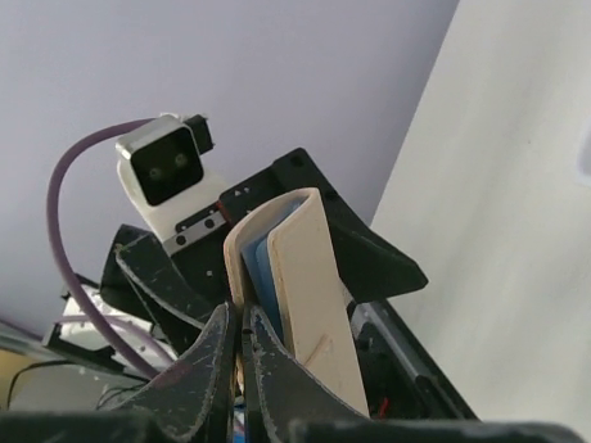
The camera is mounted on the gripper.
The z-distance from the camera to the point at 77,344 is 54.7 cm.
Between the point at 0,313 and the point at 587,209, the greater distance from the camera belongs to the point at 0,313.
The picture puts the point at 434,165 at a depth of 61.9 cm.
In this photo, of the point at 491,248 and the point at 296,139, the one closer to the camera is the point at 491,248.
